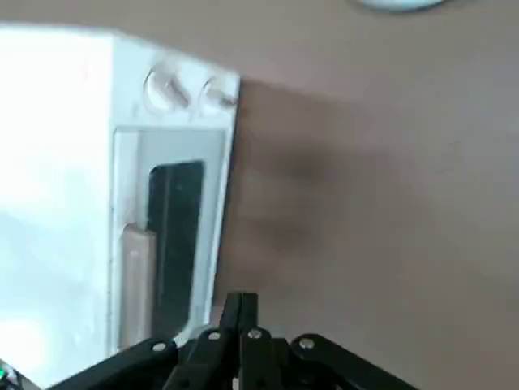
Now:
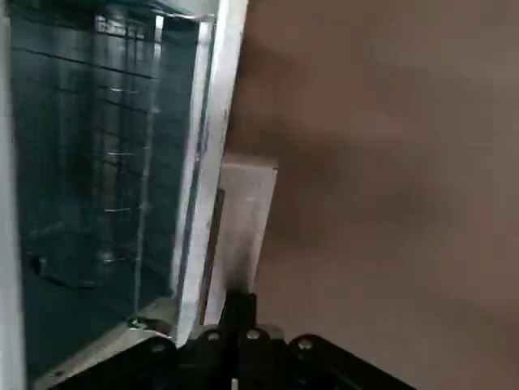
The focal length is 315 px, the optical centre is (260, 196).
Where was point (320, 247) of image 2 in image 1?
[315, 280]
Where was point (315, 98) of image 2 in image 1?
[306, 178]
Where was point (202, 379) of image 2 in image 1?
on the gripper
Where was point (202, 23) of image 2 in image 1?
[227, 134]
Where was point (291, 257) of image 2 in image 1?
[294, 287]
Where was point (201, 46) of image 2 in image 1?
[227, 148]
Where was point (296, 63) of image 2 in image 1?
[291, 155]
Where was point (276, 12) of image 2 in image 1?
[277, 121]
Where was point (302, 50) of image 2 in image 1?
[295, 147]
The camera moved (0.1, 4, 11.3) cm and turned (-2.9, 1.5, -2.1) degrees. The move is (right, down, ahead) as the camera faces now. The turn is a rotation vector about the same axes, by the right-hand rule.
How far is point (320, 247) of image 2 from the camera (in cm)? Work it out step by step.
Match in image 1: (315, 280)
Lens distortion: small
Corrected for the turn = (315, 280) rotated by (2.9, -1.5, 2.1) degrees = (303, 265)
Shift in y = 265 - 247 = 18 px
Pixels from centre = 265 - 196 = 69 px
Depth = (focal length * move down - pixels from centre * move ahead) / shift = (315 * 4 - 69 * 11.3) / 18 = (1260 - 779.7) / 18 = 480.3 / 18 = 26.7 cm
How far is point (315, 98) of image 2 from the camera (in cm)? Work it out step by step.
Match in image 1: (306, 178)
Lens distortion: small
Corrected for the turn = (306, 178) rotated by (2.9, -1.5, 2.1) degrees = (299, 164)
Shift in y = 164 - 98 = 66 px
Pixels from centre = 164 - 196 = -32 px
Depth = (focal length * move down - pixels from centre * move ahead) / shift = (315 * 4 - (-32) * 11.3) / 66 = (1260 - (-361.6)) / 66 = 1621.6 / 66 = 24.6 cm
